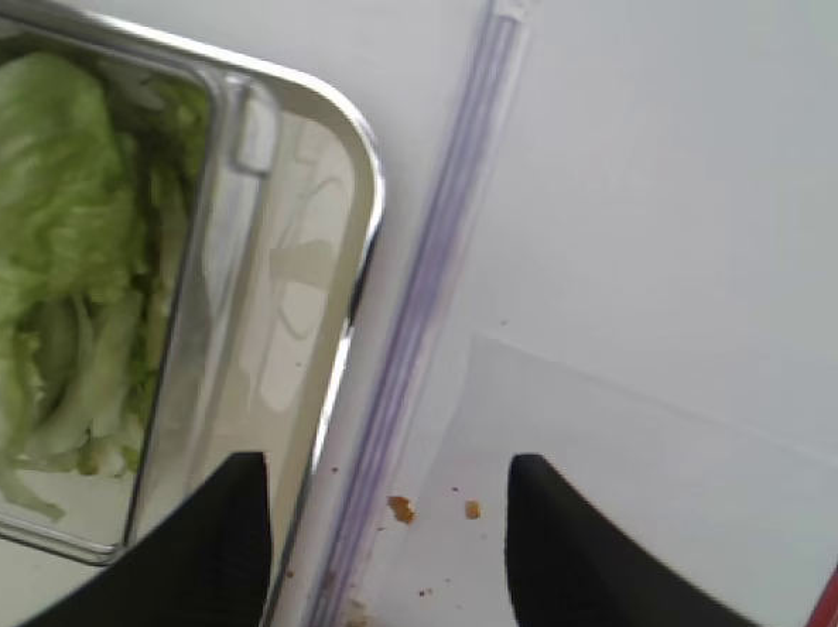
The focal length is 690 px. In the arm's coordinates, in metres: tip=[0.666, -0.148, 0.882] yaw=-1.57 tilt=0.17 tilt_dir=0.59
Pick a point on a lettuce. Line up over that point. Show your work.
Lettuce: at (34, 239)
Where the gripper would land: (417, 342)
Error right in the image ≈ -0.094 m
Error up in the image ≈ 0.038 m
Image right, in the arm's axes = (cos(yaw), sin(yaw)) = (cos(-1.57), sin(-1.57)) = (0.001, -1.000)
Image up, in the arm's axes = (-sin(yaw), cos(yaw)) = (1.000, 0.001)
Move = error right · image right + error up · image up = -0.094 · (0.001, -1.000) + 0.038 · (1.000, 0.001) = (0.038, 0.094) m
Target = tip + move = (0.666, -0.148) + (0.038, 0.094) = (0.704, -0.054) m
Length of the move = √(0.038² + 0.094²) = 0.101 m
Lined up already (within 0.02 m)? 0.101 ≥ 0.02, so no
